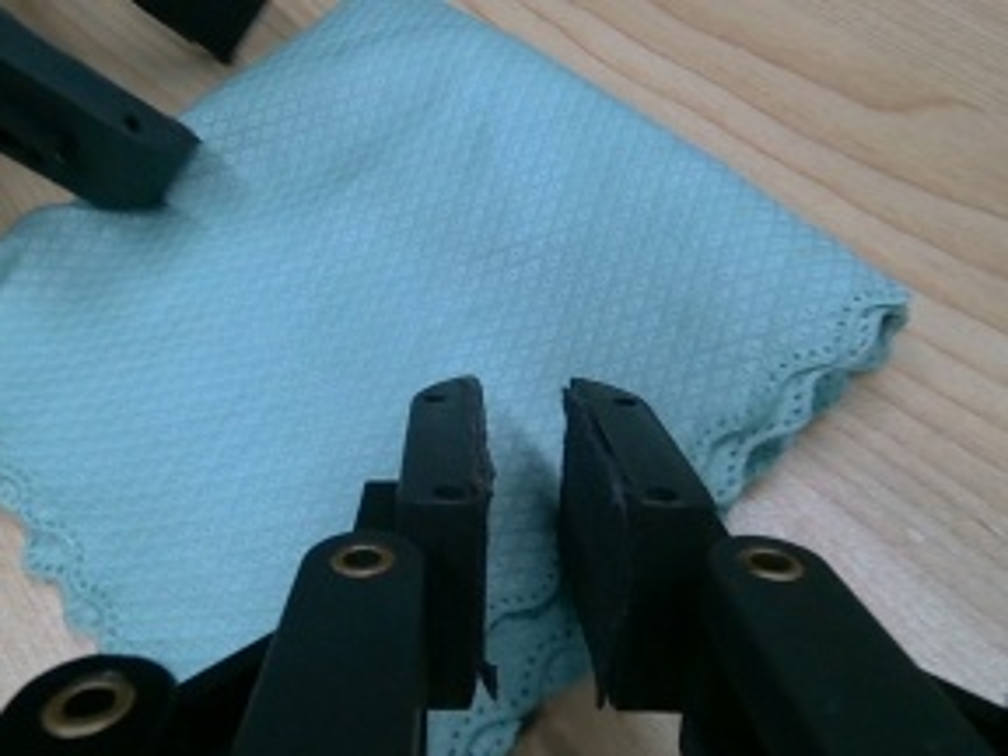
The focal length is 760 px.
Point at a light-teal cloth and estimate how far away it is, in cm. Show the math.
Location: (432, 222)
Opposite edges: (83, 628), (596, 91)
Size in pixels = sqrt((596 - 83)^2 + (628 - 91)^2) = 743 px
True size: about 12.3 cm
Depth = focal length * true size / size in pixels = 760 * 12.3 / 743 = 12.6 cm
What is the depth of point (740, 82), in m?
0.154
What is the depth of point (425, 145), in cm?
14.0
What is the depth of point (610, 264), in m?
0.115
